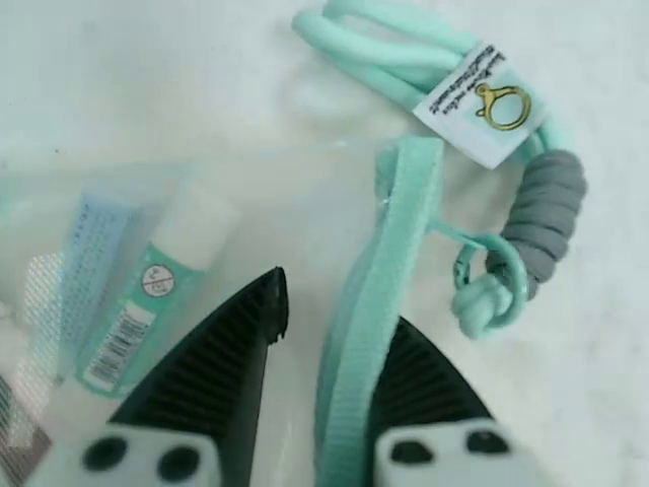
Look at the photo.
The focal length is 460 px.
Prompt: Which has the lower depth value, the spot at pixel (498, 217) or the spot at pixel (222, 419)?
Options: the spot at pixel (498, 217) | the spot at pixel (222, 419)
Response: the spot at pixel (222, 419)

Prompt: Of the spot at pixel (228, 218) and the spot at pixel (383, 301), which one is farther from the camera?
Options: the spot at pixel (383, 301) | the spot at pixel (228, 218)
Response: the spot at pixel (228, 218)

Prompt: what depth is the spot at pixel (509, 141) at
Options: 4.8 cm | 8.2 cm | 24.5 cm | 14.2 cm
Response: 14.2 cm

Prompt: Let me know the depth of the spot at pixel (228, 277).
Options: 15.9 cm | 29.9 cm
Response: 15.9 cm

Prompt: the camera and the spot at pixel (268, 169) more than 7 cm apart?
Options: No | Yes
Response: Yes

